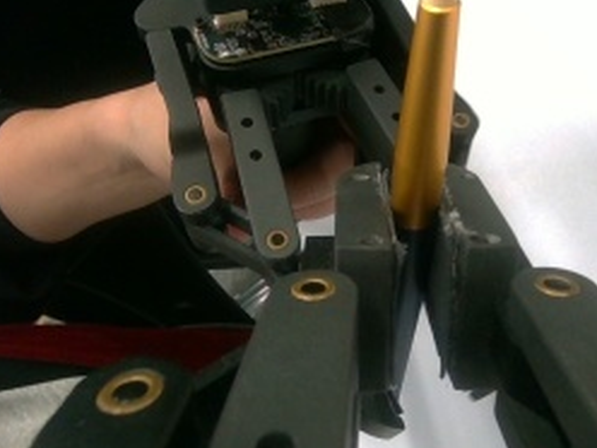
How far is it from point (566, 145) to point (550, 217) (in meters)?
0.038

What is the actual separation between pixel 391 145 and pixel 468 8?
9.79 inches

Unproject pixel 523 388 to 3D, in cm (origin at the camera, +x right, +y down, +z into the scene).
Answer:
(3.1, 2.3, 6.8)

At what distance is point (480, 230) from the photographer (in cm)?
7.8

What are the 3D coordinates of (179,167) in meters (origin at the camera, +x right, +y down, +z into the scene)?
(-0.029, -0.014, 0.133)

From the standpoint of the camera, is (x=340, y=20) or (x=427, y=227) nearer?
(x=427, y=227)

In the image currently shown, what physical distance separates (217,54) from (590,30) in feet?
0.678

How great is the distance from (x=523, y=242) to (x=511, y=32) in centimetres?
14.5

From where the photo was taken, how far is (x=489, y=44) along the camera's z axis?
0.299 m

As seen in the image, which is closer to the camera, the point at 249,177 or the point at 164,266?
the point at 249,177

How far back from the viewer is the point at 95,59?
1197mm

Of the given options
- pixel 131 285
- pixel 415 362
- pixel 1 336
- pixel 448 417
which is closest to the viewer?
pixel 448 417

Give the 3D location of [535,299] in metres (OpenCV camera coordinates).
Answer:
(0.032, 0.010, 0.067)

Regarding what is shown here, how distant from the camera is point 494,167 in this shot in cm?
24.8

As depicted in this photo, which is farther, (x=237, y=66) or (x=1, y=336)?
(x=1, y=336)

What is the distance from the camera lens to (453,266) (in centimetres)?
7.9

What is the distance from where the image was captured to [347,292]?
0.072 metres

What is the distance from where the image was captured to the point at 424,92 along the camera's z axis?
82mm

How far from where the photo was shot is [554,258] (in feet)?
0.653

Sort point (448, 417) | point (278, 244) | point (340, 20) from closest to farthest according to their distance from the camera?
point (278, 244) → point (340, 20) → point (448, 417)

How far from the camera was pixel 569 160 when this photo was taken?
0.714 feet

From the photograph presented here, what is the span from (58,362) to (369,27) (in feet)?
1.008

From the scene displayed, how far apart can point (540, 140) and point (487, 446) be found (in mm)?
140
